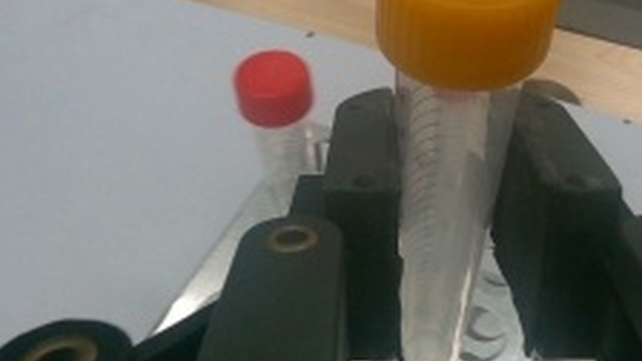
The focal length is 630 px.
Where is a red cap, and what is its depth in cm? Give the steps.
Pixel: (273, 81)
Endpoints: (236, 90), (310, 90)
Apparent size = 310 - 236 = 74 px
Physical size ≈ 2.0 cm
Distance from the camera = focal length * physical size / apparent size = 630 * 2.0 / 74 = 17.0 cm
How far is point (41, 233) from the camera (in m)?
0.289
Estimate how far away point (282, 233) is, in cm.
7.4
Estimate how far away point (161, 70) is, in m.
0.373
